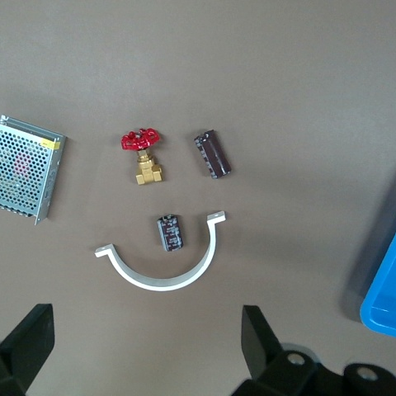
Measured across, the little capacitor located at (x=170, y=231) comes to 28 mm.
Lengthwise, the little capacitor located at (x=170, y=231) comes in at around 50 mm.
